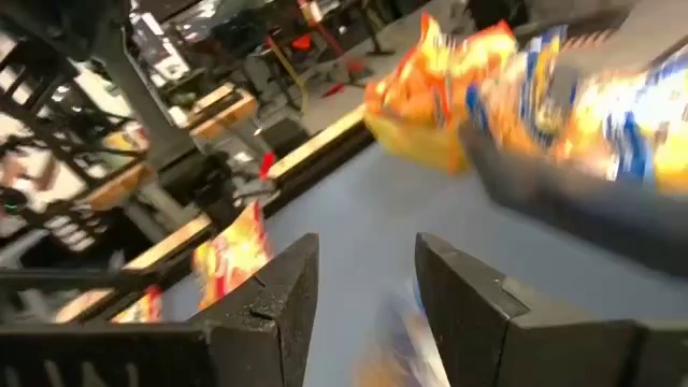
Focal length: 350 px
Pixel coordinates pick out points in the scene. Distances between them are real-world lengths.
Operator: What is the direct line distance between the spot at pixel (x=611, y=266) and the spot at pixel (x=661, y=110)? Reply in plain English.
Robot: Around 10.6 cm.
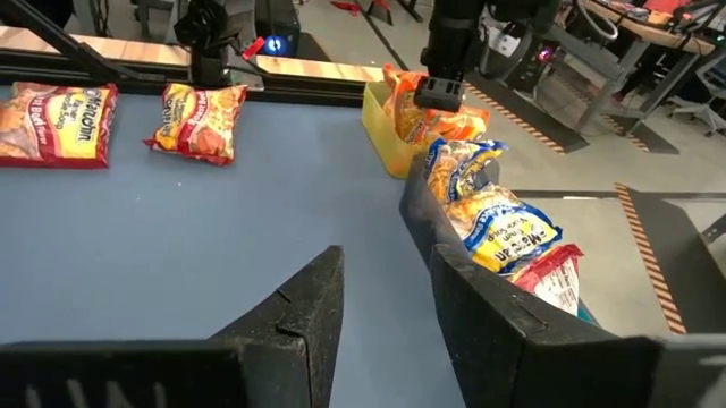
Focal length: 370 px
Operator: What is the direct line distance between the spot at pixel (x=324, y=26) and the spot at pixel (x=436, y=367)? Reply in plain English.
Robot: Around 345.4 cm.
